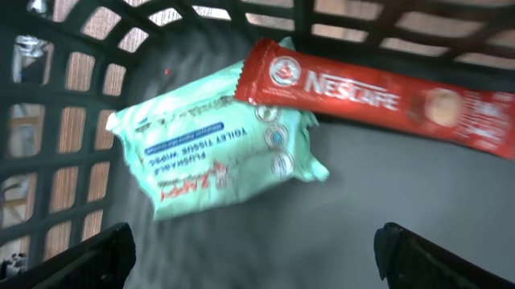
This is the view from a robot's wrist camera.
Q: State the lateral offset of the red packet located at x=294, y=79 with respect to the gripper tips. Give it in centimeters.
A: It's 1.8 cm to the right.
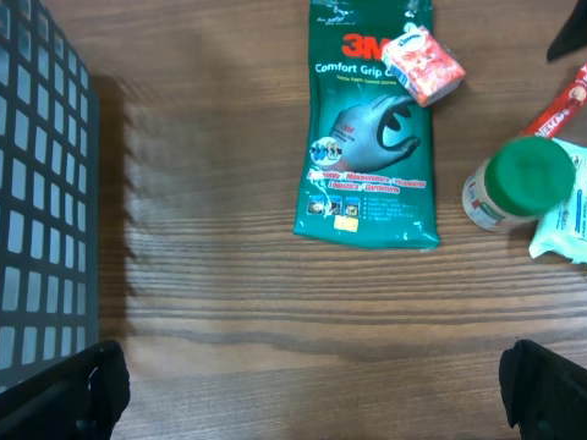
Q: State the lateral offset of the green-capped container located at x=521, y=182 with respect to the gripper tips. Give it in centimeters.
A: It's 16.0 cm to the right.
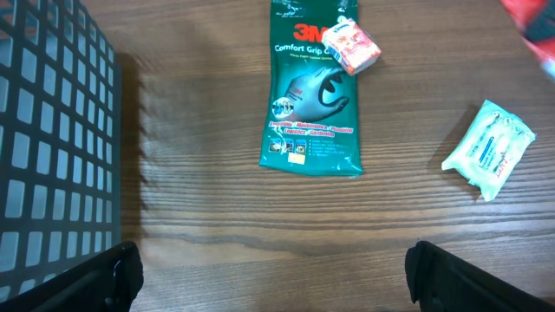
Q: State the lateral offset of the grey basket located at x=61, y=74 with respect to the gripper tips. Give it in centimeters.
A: It's 20.6 cm to the left.
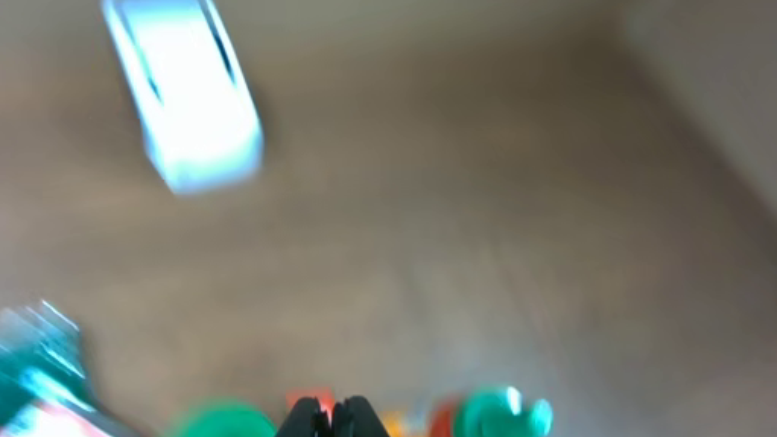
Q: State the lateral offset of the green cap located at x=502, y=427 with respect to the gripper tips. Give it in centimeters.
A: It's 7.7 cm to the right.
